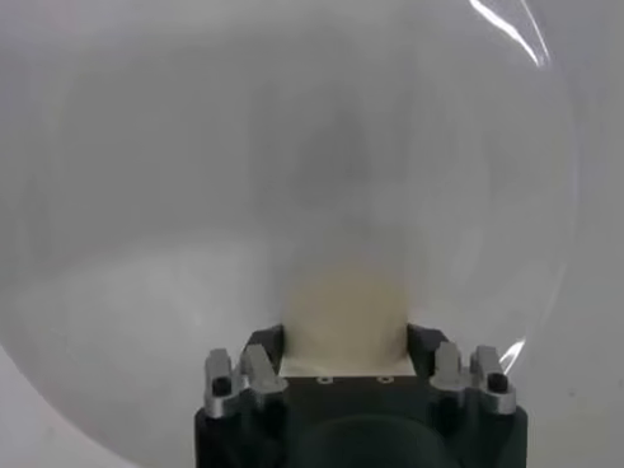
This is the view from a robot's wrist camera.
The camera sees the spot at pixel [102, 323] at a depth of 21 cm.
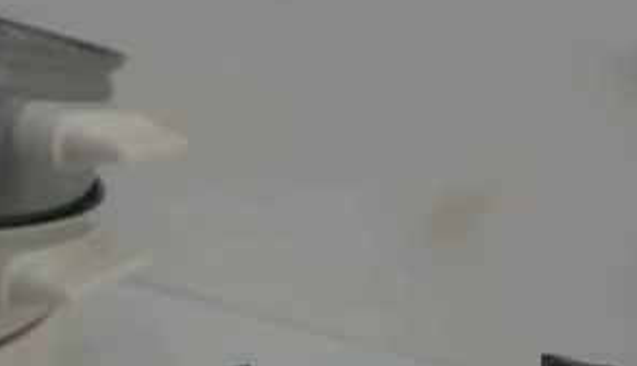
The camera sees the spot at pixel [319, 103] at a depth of 67 cm.
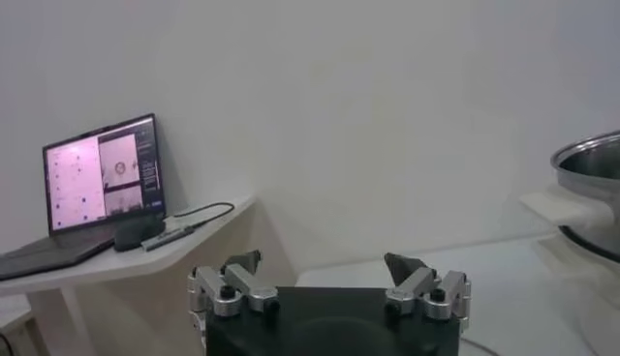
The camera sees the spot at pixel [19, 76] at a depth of 88 cm.
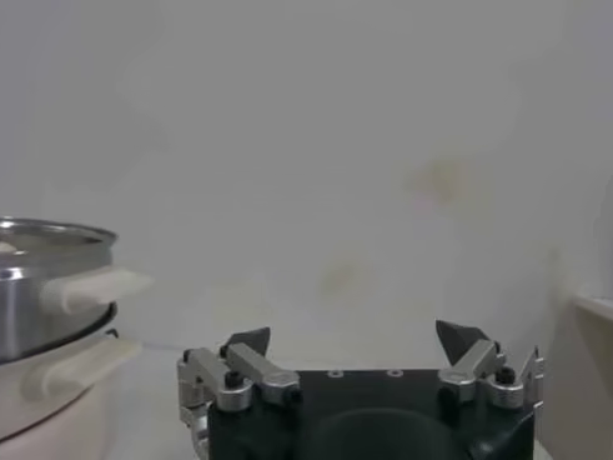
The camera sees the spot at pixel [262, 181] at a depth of 69 cm.
